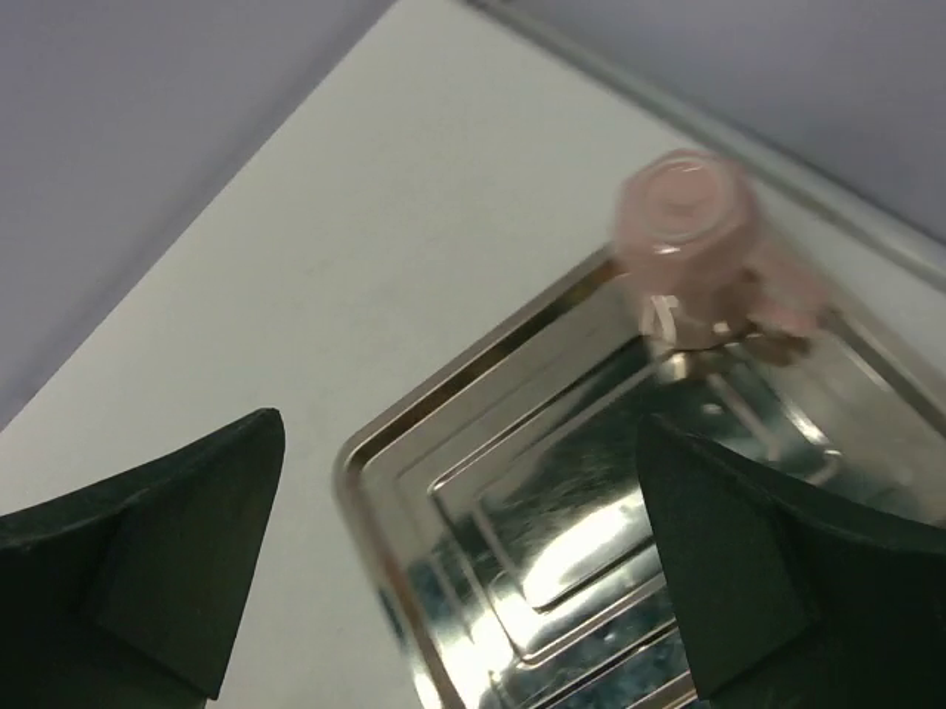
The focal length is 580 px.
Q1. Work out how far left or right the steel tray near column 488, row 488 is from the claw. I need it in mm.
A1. 15 millimeters right.

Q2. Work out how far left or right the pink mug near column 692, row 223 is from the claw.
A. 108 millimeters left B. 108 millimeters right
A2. B

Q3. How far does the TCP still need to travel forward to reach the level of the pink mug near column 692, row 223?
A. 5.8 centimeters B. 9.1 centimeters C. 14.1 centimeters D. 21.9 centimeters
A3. C

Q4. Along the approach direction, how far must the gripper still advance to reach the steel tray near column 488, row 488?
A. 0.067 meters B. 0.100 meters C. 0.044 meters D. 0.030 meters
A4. B

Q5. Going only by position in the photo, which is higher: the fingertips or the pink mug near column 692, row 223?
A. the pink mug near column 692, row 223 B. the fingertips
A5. A

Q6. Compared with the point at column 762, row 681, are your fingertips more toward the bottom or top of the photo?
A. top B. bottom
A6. A

